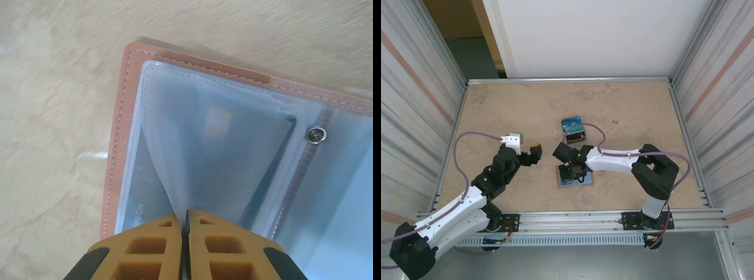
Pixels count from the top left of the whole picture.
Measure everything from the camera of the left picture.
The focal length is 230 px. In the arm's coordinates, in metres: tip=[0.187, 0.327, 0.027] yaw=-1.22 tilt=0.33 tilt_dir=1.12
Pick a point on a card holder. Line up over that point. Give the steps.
Card holder: pixel (123, 117)
Spot straight below the gripper: (194, 202)
Gap right in the image: about -0.032 m
Gap up in the image: about 0.040 m
Image right, in the arm's axes = (cos(yaw), sin(yaw)) = (cos(-1.22), sin(-1.22)) = (0.344, -0.939)
Image up, in the arm's axes = (-sin(yaw), cos(yaw)) = (0.939, 0.344)
Move = gap right * image right + gap up * image up = -0.032 * (0.344, -0.939) + 0.040 * (0.939, 0.344) = (0.027, 0.044) m
Target = tip + move = (0.187, 0.327) + (0.027, 0.044) = (0.214, 0.371) m
Distance to move = sqrt(0.027^2 + 0.044^2) = 0.052 m
Lined up to begin with (within 0.02 m)? 0.052 >= 0.02, so no
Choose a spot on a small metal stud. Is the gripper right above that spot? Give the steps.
Small metal stud: pixel (315, 134)
Spot straight below the gripper: (194, 202)
Gap right in the image: about 0.047 m
Gap up in the image: about 0.036 m
Image right, in the arm's axes = (cos(yaw), sin(yaw)) = (cos(-1.22), sin(-1.22)) = (0.344, -0.939)
Image up, in the arm's axes = (-sin(yaw), cos(yaw)) = (0.939, 0.344)
Move = gap right * image right + gap up * image up = 0.047 * (0.344, -0.939) + 0.036 * (0.939, 0.344) = (0.050, -0.032) m
Target = tip + move = (0.187, 0.327) + (0.050, -0.032) = (0.237, 0.295) m
Distance to move = sqrt(0.050^2 + (-0.032)^2) = 0.059 m
Lined up (within 0.02 m)? 0.059 >= 0.02, so no
